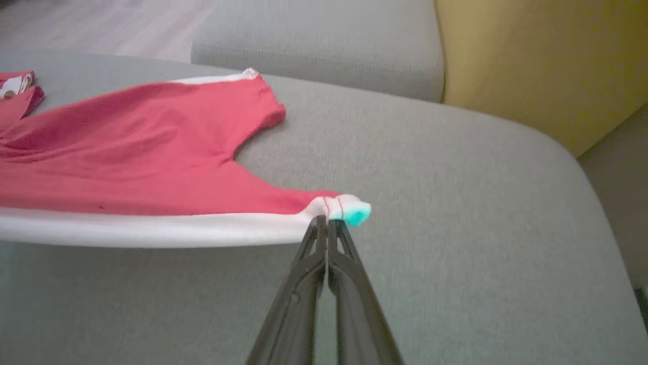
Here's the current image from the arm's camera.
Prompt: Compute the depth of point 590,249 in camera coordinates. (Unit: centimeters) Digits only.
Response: 26.6

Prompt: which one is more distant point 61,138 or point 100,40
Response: point 100,40

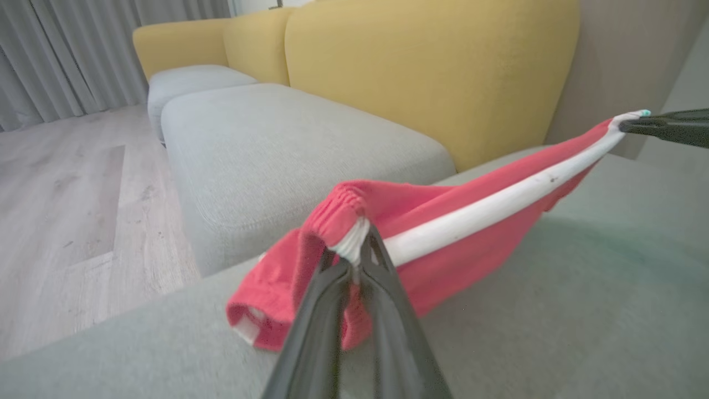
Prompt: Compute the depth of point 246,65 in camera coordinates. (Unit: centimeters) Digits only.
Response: 177.8

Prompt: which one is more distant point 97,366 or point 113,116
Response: point 113,116

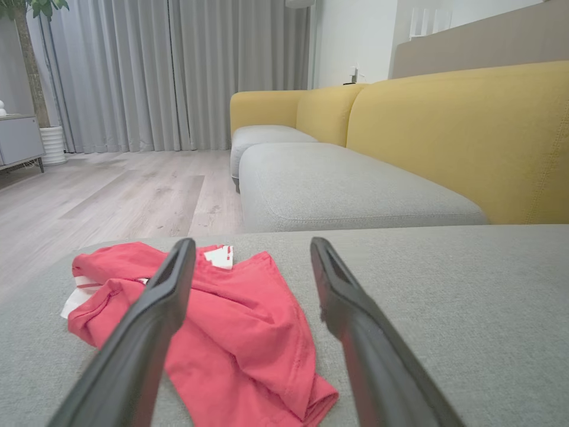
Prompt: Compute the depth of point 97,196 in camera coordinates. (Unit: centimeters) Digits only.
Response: 177.6

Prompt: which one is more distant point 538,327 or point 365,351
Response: point 538,327

